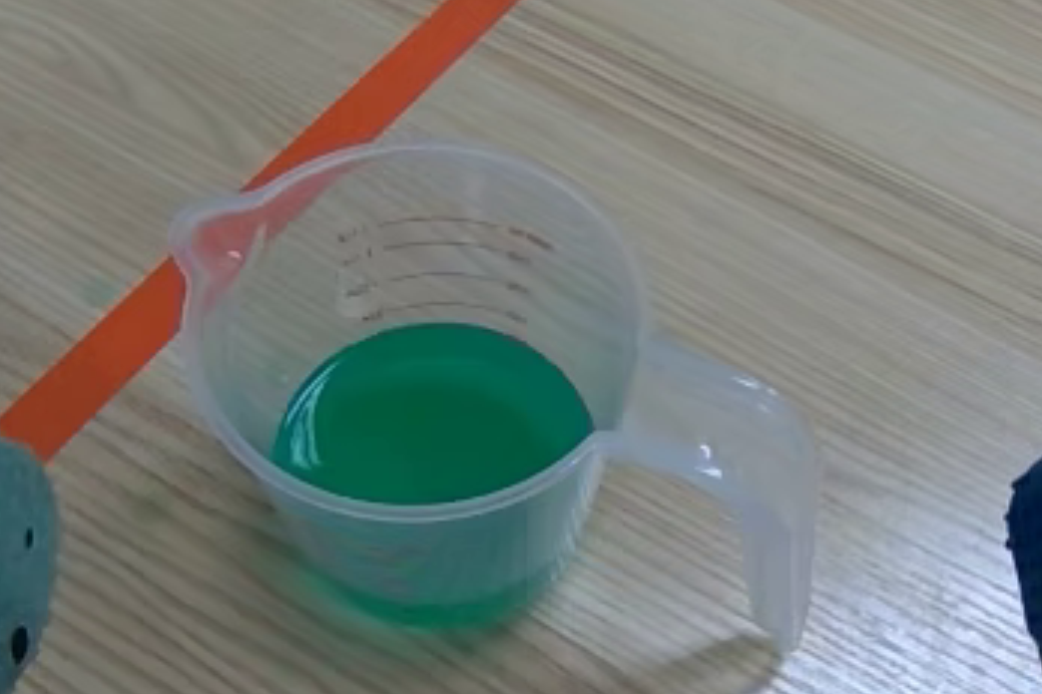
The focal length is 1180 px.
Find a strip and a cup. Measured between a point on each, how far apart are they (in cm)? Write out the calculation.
Strip: at (88, 378), depth ≈ 31.7 cm
Cup: at (399, 234), depth ≈ 27.3 cm
Gap across the image ≈ 9.9 cm
Depth gap = 31.7 - 27.3 = 4.4 cm
Total distance = √(gap across the image² + depth gap²) = √(9.9² + 4.4²) = 10.8 cm
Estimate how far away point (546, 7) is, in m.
0.405
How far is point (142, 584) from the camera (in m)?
0.291
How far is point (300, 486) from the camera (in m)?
0.218
